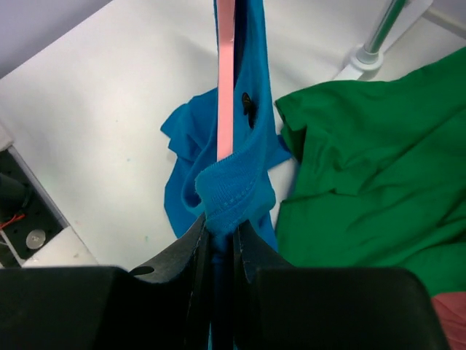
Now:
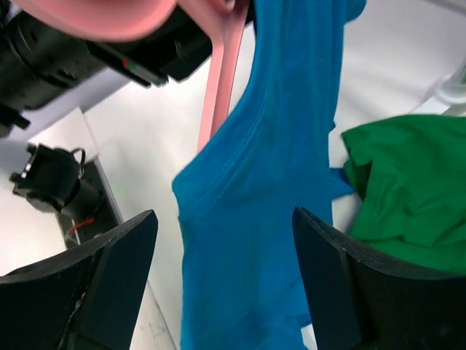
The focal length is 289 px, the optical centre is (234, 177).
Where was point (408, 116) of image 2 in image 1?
[331, 82]
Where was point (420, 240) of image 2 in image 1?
[348, 191]
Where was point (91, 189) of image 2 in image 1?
[13, 183]
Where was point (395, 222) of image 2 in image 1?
[328, 178]
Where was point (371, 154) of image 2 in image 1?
[305, 119]
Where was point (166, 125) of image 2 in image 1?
[92, 101]
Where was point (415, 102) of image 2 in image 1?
[335, 69]
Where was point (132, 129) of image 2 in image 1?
[51, 109]
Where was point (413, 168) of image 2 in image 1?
[339, 129]
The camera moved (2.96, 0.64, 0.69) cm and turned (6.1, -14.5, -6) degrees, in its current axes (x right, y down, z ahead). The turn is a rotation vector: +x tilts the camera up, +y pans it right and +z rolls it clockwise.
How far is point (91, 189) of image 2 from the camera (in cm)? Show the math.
Same point in image 1: (13, 183)
Lens distortion: small
Without the rotation = (13, 183) rotated by (-6.1, 14.5, 6) degrees = (110, 194)
Parallax in x = 110 - 91 = 19 px
Pixels from centre = 110 - 234 = -124 px
Depth = (focal length × move right - pixels from centre × move ahead) / parallax = (289 × 2.96 - (-124) × 0.69) / 19 = (855.44 - (-85.56)) / 19 = 941 / 19 = 49.5 cm
